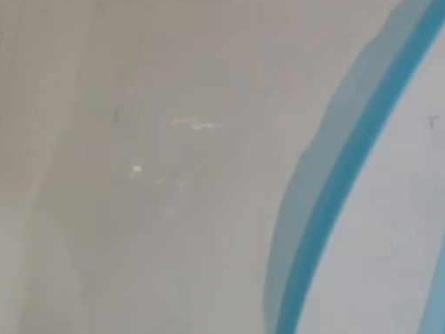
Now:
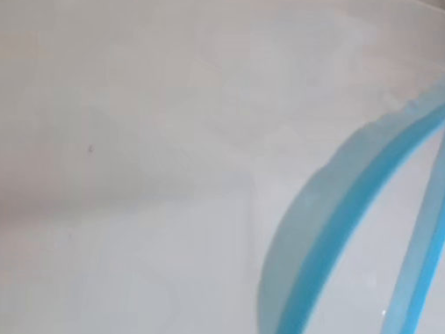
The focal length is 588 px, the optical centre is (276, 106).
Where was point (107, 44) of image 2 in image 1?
out of view
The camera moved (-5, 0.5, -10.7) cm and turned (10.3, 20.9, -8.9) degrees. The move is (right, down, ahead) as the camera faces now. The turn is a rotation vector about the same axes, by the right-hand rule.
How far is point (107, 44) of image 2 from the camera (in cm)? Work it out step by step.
Match in image 1: out of view, so can't triangulate
Depth ≈ 32.0 cm
